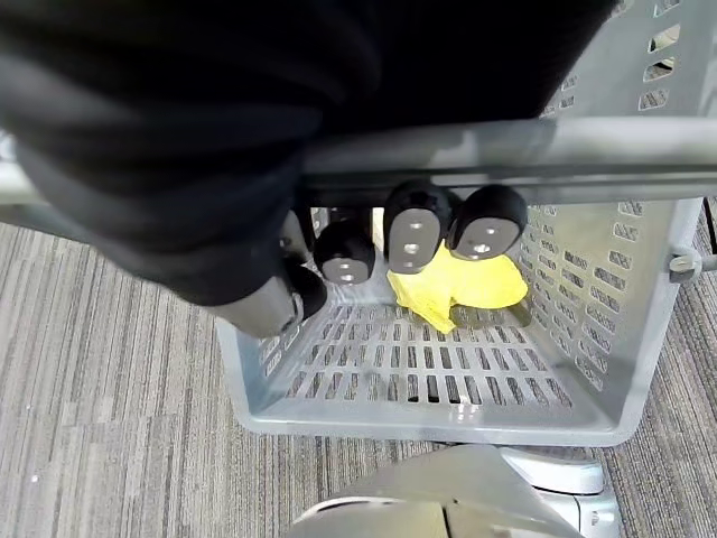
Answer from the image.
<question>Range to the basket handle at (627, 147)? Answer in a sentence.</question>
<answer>The camera sees the basket handle at (627, 147) at a depth of 7.2 centimeters.</answer>
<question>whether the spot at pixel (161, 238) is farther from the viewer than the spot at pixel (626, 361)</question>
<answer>No</answer>
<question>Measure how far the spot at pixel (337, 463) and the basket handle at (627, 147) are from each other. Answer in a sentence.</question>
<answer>The basket handle at (627, 147) lies at a distance from the spot at pixel (337, 463) of about 62.0 centimeters.</answer>
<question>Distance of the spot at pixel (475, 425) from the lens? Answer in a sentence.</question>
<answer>The camera's distance to the spot at pixel (475, 425) comes out to 24.2 centimeters.</answer>
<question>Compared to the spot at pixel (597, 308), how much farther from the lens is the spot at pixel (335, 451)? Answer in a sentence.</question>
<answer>Subtracting the depth of the spot at pixel (597, 308) from that of the spot at pixel (335, 451) gives 36.2 centimeters.</answer>
